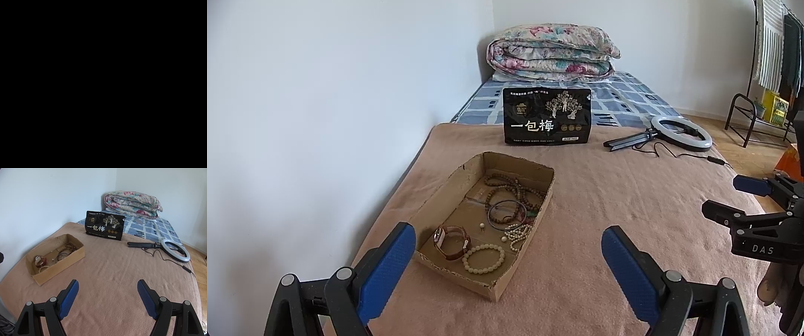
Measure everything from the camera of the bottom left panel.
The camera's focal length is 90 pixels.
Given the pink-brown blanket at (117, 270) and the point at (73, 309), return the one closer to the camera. the point at (73, 309)
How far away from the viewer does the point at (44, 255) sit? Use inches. ~15.8 in
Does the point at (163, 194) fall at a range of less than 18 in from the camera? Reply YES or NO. NO
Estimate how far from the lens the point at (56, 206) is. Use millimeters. ~543 mm
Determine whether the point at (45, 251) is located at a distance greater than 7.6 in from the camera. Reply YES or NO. YES
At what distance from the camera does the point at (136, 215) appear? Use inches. ~41.0 in
